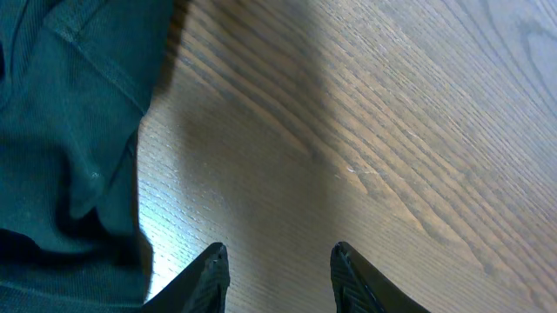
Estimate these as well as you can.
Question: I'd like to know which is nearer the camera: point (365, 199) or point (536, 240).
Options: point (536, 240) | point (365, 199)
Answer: point (365, 199)

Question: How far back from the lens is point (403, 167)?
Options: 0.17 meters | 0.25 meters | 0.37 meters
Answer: 0.25 meters

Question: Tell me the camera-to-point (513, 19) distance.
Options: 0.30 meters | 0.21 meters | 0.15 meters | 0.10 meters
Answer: 0.30 meters

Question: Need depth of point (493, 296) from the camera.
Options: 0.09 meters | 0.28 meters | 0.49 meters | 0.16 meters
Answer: 0.28 meters

